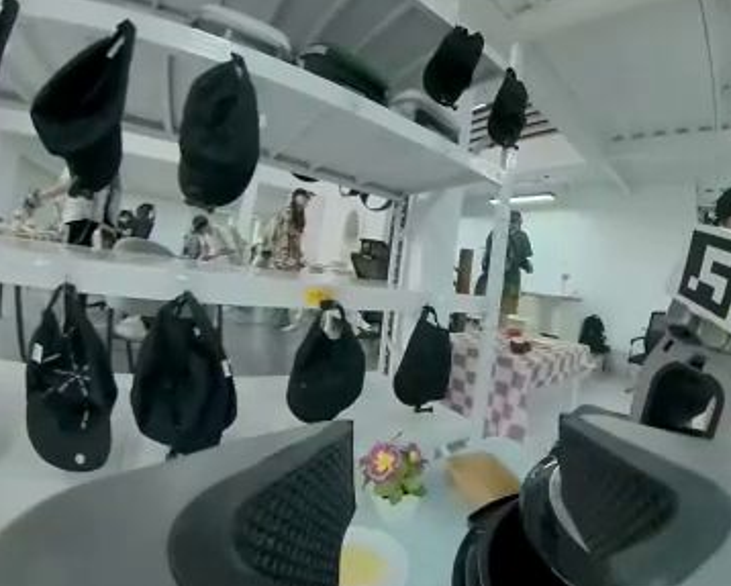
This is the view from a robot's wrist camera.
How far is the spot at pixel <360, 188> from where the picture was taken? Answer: 1305 mm
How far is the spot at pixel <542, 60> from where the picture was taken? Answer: 1745 mm
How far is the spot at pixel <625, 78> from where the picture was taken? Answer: 1558 mm
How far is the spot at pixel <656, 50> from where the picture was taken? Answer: 1136 mm
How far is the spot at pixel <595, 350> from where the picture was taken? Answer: 3375 mm
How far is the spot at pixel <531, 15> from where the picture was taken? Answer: 1336 mm
